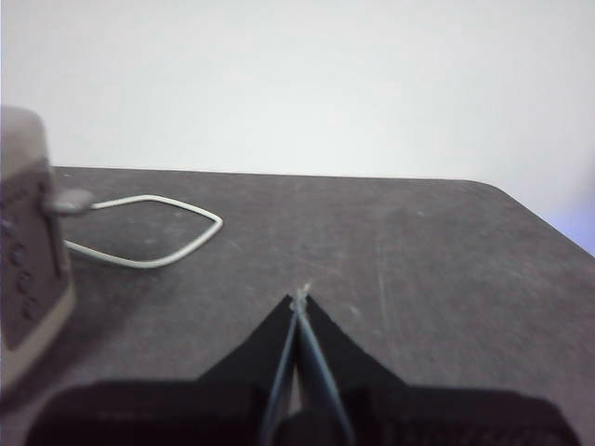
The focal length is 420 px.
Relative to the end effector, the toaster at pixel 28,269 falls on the left.
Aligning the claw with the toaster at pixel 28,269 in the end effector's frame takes 18 cm left and 6 cm down.
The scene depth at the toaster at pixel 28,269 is 28 cm.
